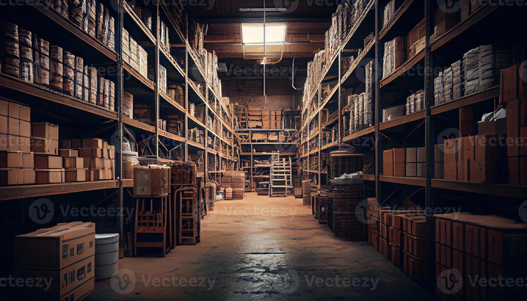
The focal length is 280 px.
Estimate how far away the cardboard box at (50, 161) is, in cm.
260.5
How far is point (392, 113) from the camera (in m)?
4.191
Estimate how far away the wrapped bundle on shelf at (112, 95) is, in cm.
387.5
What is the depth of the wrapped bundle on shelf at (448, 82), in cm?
285.5
